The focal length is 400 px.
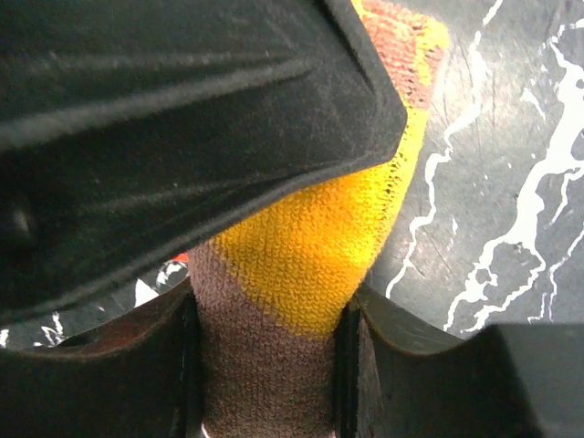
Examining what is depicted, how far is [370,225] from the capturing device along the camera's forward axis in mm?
93

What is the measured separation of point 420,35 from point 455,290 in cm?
10.7

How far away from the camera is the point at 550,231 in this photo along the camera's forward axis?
144mm

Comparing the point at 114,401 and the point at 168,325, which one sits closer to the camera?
the point at 114,401

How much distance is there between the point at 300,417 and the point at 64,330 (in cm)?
13.9

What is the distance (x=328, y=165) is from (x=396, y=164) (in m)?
0.025

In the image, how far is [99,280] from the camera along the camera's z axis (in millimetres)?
50

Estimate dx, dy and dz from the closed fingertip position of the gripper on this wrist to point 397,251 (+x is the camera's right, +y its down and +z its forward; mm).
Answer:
(48, -6, 6)

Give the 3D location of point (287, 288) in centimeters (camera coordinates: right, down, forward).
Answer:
(-0.1, 1.6, 9.3)

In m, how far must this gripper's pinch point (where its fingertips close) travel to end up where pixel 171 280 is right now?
0.052

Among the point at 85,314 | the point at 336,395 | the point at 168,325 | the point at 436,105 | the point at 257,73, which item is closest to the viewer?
the point at 257,73

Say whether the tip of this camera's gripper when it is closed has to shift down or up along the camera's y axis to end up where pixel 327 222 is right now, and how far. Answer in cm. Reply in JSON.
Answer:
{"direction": "up", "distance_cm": 1.8}

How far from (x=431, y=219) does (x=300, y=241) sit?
7.9 centimetres

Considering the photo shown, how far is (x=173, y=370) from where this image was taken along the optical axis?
0.087 meters

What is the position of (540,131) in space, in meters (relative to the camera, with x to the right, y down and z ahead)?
(0.085, -0.030, 0.134)

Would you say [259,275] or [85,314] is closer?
[259,275]

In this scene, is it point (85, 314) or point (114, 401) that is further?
point (85, 314)

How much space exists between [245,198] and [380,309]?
0.049 m

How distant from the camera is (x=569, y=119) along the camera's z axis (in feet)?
0.433

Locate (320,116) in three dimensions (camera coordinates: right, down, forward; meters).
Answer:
(0.005, -0.017, 0.066)

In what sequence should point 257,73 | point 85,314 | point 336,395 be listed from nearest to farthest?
point 257,73
point 336,395
point 85,314

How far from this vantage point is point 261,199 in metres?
0.063

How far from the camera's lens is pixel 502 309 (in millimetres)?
157

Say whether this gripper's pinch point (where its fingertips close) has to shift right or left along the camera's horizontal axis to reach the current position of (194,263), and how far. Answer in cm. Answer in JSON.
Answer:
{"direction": "left", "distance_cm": 1.7}

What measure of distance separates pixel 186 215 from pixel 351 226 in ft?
0.147

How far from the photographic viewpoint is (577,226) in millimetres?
143

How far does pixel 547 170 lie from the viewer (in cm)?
13.8
